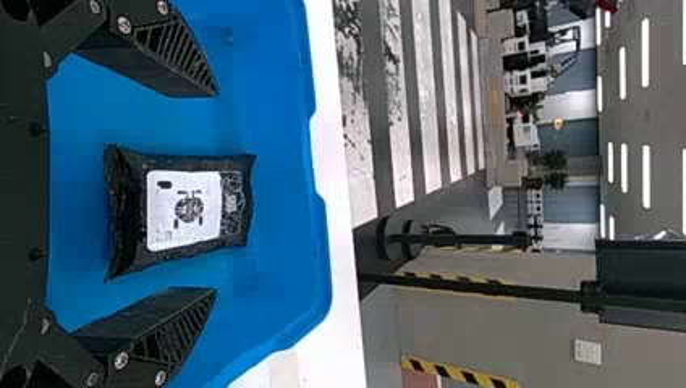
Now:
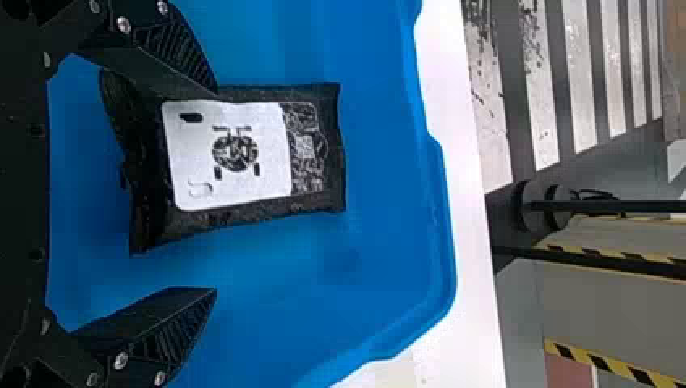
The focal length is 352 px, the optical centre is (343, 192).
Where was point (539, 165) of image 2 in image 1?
[398, 203]
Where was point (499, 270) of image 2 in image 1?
[365, 296]
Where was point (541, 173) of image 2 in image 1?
[399, 210]
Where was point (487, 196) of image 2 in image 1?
[356, 230]
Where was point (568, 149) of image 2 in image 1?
[420, 190]
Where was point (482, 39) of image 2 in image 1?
[356, 93]
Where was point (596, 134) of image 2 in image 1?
[440, 179]
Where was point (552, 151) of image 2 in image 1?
[408, 191]
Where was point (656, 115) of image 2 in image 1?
[481, 166]
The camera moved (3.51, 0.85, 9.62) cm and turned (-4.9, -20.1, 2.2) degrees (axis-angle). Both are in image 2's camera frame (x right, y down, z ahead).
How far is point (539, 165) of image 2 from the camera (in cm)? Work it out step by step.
Match in image 1: (398, 203)
Lens distortion: small
Corrected for the turn = (398, 203) rotated by (4.9, 20.1, -2.2) degrees = (538, 167)
Disparity in y = 167 - 165 = 2 px, too small to triangulate
Estimated depth ≈ 228.4 cm
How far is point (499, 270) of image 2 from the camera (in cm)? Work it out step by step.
Match in image 1: (365, 296)
Lens distortion: small
Corrected for the turn = (365, 296) rotated by (4.9, 20.1, -2.2) degrees = (499, 268)
Disparity in y = 268 - 270 = -2 px, too small to triangulate
Estimated depth ≈ 193.9 cm
